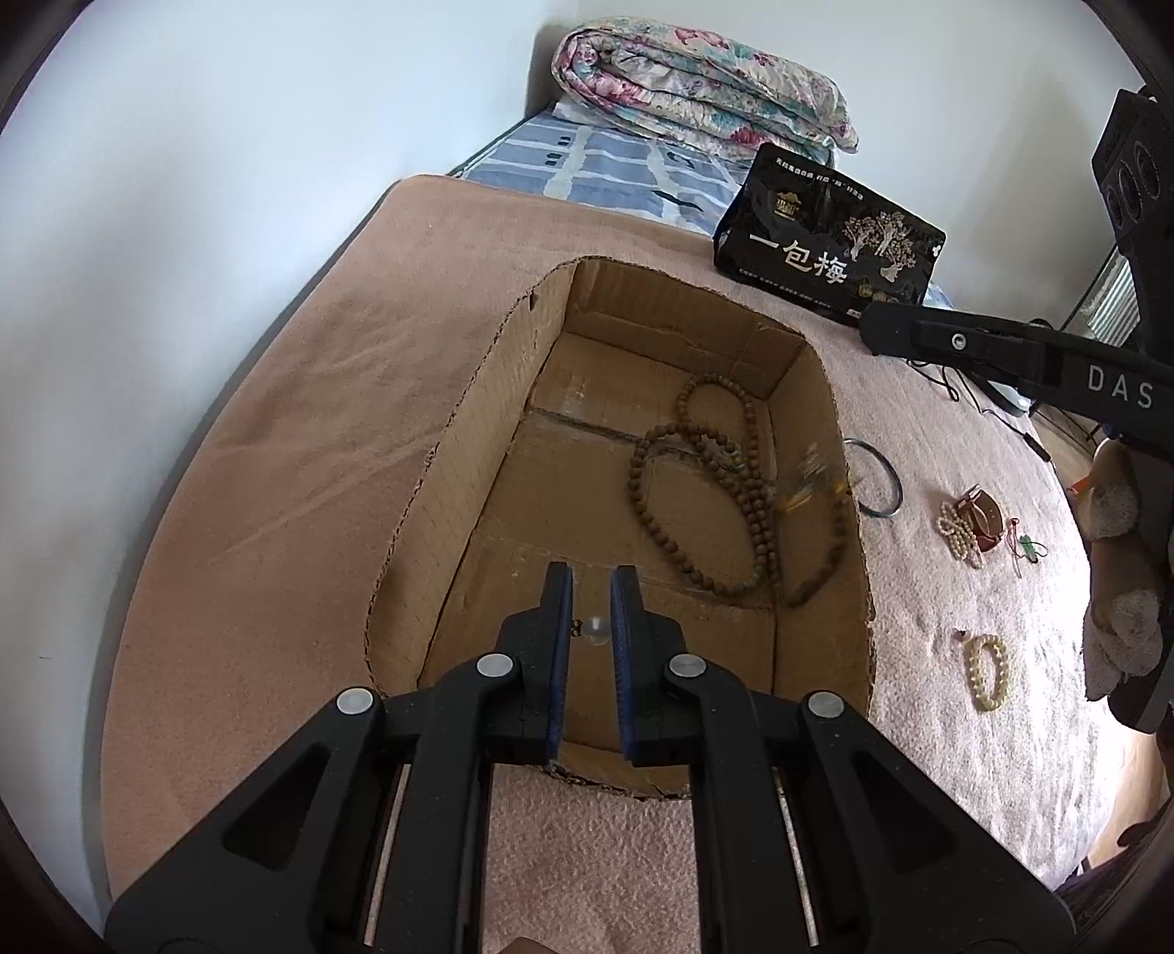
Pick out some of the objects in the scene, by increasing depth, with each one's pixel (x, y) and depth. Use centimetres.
1. cardboard box: [529, 470]; 22.9 cm
2. brown wooden bead necklace: [737, 470]; 25.2 cm
3. black snack package: [799, 229]; 36.3 cm

